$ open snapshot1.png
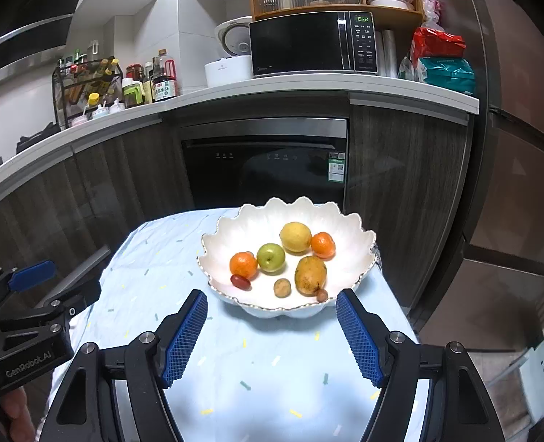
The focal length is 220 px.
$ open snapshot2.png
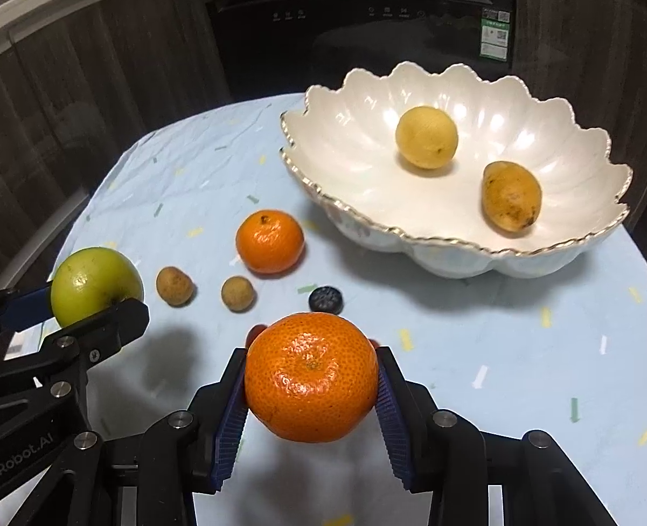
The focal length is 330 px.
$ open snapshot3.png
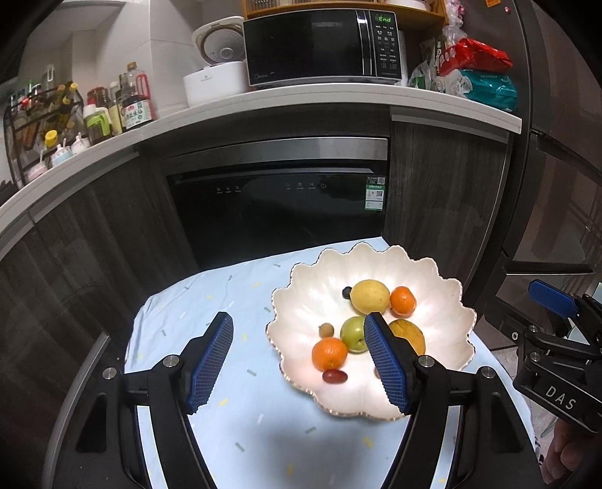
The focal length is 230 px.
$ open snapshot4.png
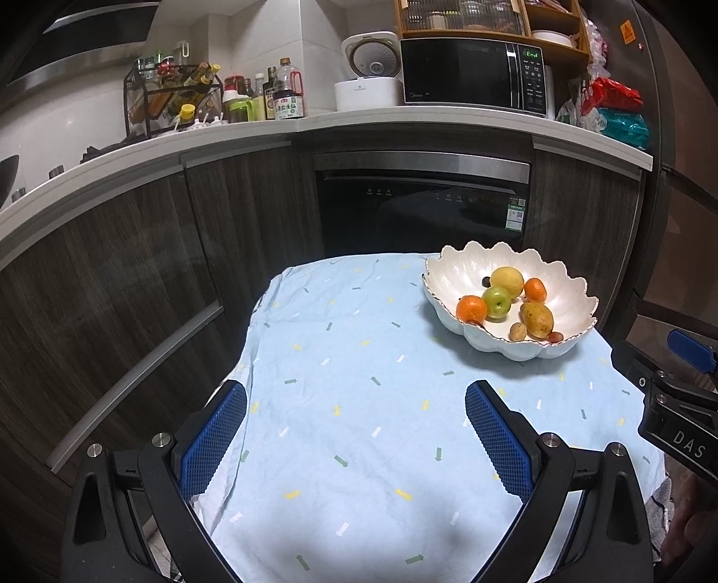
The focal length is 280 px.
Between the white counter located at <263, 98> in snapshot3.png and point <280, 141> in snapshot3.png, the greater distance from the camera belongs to point <280, 141> in snapshot3.png.
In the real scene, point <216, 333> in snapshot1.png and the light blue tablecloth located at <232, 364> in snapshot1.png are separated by 55 millimetres, point to point.
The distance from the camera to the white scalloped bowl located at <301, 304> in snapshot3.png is 342 millimetres.
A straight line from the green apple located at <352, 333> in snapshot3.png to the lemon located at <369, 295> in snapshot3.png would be 65 millimetres long.
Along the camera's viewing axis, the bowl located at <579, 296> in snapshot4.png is 335 millimetres out.
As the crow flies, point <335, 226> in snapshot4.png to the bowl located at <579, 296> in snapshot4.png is 681 millimetres.
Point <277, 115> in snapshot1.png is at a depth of 566 millimetres.
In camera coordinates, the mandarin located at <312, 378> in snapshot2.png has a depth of 90 millimetres.
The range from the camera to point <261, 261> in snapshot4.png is 700 millimetres.
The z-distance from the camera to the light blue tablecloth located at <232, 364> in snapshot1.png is 235 millimetres.
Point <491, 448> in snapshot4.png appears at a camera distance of 80 millimetres.
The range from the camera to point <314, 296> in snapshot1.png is 315 millimetres.
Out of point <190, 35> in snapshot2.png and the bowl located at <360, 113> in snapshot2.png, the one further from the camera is point <190, 35> in snapshot2.png.
